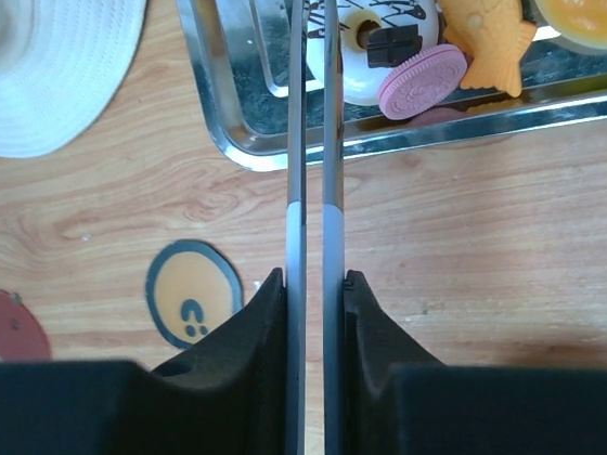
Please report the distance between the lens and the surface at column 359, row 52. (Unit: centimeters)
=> It's 21.6 cm away.
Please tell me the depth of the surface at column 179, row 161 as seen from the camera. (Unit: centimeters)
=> I'd say 31.5 cm.
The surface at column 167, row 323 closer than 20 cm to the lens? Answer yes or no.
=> no
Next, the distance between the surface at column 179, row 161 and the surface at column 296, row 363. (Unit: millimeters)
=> It comes to 228 mm.
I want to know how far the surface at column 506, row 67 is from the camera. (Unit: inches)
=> Roughly 8.1 in from the viewpoint.
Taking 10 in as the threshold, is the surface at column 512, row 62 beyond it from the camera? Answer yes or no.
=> no
